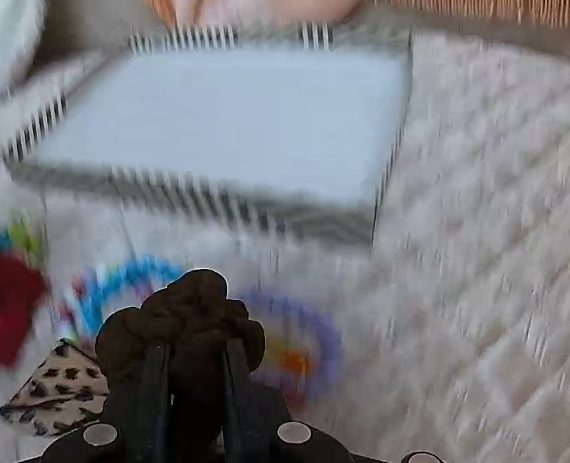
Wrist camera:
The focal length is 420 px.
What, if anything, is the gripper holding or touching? The gripper appears to be holding a dark brown, bunched fabric item resembling a scrunchie.
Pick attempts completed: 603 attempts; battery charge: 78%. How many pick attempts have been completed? A total of 603 pick attempts have been completed.
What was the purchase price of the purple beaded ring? The photo cannot show that.
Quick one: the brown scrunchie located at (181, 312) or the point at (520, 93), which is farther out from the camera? the point at (520, 93)
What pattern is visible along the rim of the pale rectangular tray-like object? The rim bears a pattern of dark and light stripes.
